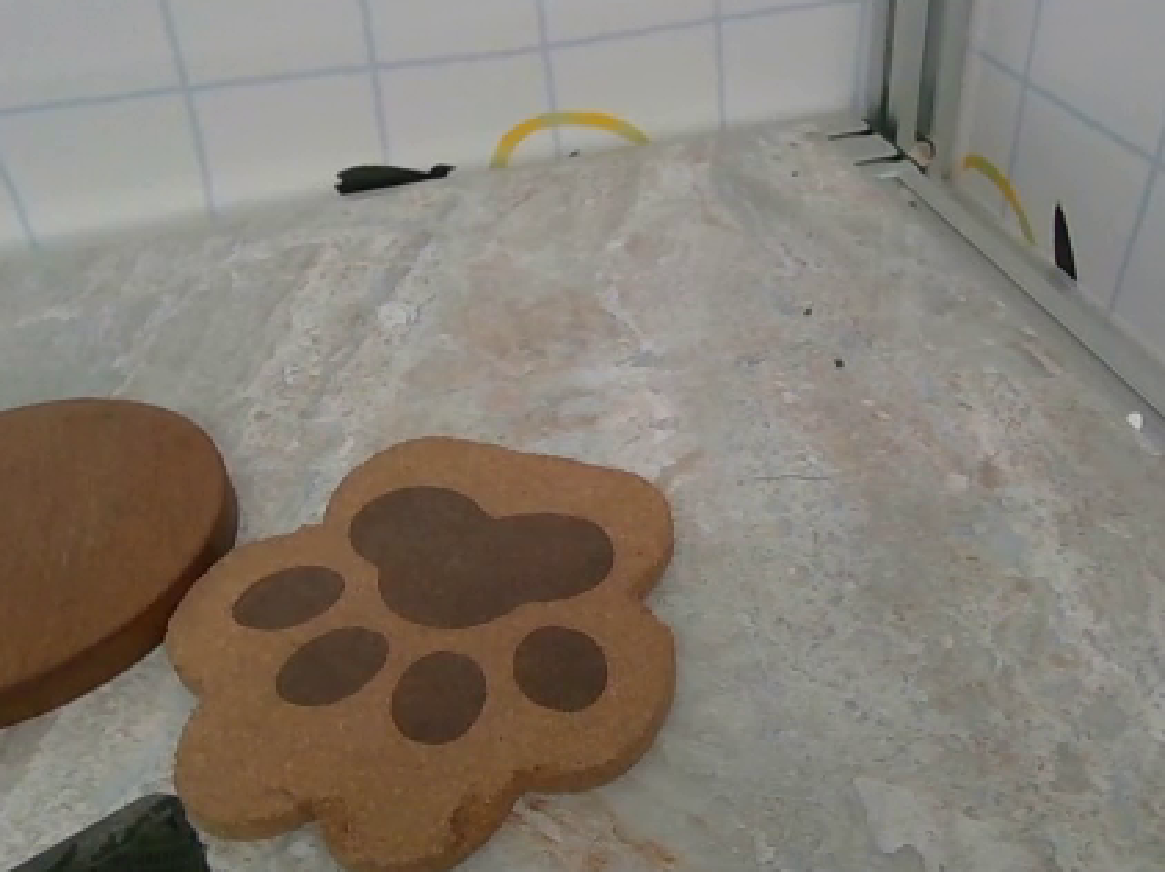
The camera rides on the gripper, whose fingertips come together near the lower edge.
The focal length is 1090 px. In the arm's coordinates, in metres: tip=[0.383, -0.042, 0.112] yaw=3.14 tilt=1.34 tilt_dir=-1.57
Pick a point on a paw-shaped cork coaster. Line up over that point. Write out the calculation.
Paw-shaped cork coaster: at (434, 644)
Going straight down, the gripper lands: below the picture
Gap right in the picture ≈ -0.066 m
Gap up in the picture ≈ 0.109 m
Picture right, in the arm's axes = (cos(yaw), sin(yaw)) = (cos(3.14), sin(3.14)) = (-1.000, 0.002)
Picture up, in the arm's axes = (-sin(yaw), cos(yaw)) = (-0.002, -1.000)
Move = gap right * picture right + gap up * picture up = -0.066 * (-1.000, 0.002) + 0.109 * (-0.002, -1.000) = (0.066, -0.109) m
New position = tip + move = (0.383, -0.042) + (0.066, -0.109) = (0.449, -0.151) m
Length of the move = sqrt(0.066^2 + (-0.109)^2) = 0.127 m
Already lined up (within 0.02 m)? 0.127 >= 0.02, so no
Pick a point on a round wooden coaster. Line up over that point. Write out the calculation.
Round wooden coaster: at (6, 561)
Going straight down, the gripper lands: below the picture
Gap right in the picture ≈ -0.173 m
Gap up in the picture ≈ 0.130 m
Picture right, in the arm's axes = (cos(yaw), sin(yaw)) = (cos(3.14), sin(3.14)) = (-1.000, 0.002)
Picture up, in the arm's axes = (-sin(yaw), cos(yaw)) = (-0.002, -1.000)
Move = gap right * picture right + gap up * picture up = -0.173 * (-1.000, 0.002) + 0.130 * (-0.002, -1.000) = (0.173, -0.130) m
New position = tip + move = (0.383, -0.042) + (0.173, -0.130) = (0.556, -0.172) m
Length of the move = sqrt(0.173^2 + (-0.130)^2) = 0.216 m
Already lined up (within 0.02 m)? 0.216 >= 0.02, so no
